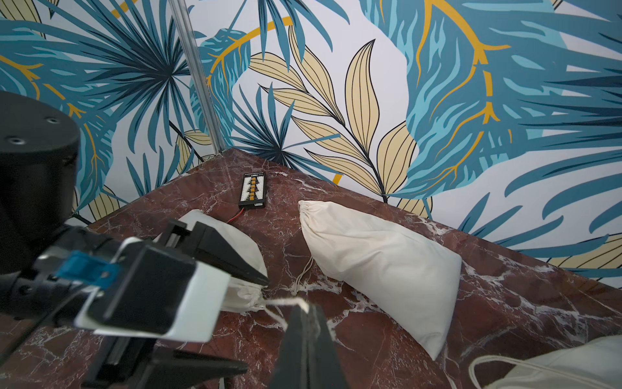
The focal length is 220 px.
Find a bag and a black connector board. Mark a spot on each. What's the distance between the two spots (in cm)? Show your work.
Bag: pixel (366, 252), depth ~ 35.2 cm
Black connector board: pixel (253, 184), depth ~ 63.7 cm
Offset across the image ~ 27.3 cm
Depth offset = 63.7 - 35.2 = 28.5 cm
Distance = sqrt(offset across the image**2 + depth offset**2) = sqrt(27.3**2 + 28.5**2) = 39.5 cm
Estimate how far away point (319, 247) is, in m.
0.358
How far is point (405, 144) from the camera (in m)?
0.492
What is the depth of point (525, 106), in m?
0.358
